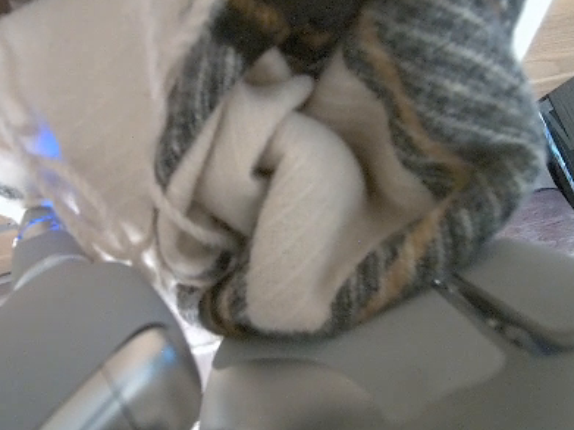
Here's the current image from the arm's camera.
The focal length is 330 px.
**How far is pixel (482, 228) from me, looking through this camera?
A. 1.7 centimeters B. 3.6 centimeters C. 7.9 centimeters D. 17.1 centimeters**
C

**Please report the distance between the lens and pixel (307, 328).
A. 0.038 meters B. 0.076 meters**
B

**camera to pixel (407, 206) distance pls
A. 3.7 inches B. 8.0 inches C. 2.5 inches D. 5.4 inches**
A

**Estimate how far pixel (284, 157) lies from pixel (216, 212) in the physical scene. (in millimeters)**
22 millimeters

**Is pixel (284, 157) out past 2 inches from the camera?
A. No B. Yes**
B

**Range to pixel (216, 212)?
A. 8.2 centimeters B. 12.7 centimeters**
A

